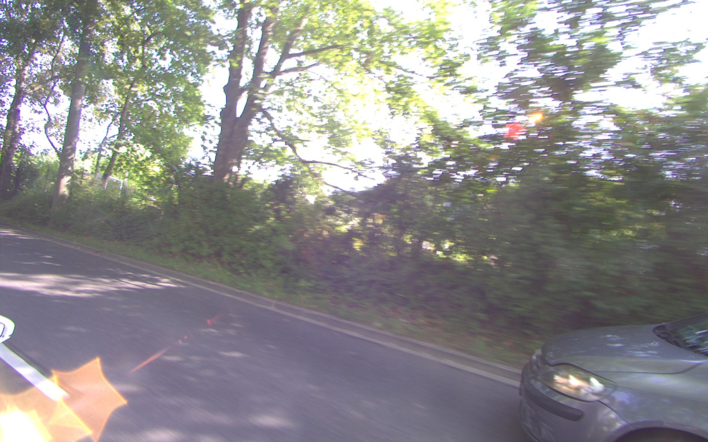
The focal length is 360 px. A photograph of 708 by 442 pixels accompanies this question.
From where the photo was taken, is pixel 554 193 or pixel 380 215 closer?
pixel 554 193

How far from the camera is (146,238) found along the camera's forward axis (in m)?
10.3

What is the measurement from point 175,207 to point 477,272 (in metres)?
8.29

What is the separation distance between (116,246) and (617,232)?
11424 millimetres

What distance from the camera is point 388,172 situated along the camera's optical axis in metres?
6.45

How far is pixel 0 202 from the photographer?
50.8 ft

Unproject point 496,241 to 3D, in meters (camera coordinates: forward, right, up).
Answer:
(5.41, 2.10, -0.16)

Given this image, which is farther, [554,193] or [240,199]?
[240,199]

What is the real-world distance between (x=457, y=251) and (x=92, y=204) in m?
11.7

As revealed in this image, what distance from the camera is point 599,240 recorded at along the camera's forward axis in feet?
16.8

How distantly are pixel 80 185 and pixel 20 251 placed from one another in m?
5.31

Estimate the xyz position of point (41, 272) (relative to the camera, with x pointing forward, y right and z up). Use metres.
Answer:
(6.50, -5.61, -0.72)

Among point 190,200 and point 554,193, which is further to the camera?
point 190,200

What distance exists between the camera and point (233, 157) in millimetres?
9285

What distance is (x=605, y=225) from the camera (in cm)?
481

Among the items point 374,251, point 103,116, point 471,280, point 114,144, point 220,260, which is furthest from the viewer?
point 103,116

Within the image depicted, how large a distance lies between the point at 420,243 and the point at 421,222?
0.52m

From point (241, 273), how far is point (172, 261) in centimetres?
186

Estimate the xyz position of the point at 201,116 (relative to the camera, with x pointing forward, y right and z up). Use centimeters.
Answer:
(942, -400, 285)

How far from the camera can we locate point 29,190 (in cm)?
1441

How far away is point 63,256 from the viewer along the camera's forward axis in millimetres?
8466

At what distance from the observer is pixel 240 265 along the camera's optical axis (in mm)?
8290

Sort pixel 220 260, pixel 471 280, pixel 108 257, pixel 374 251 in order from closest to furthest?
pixel 471 280 < pixel 374 251 < pixel 220 260 < pixel 108 257
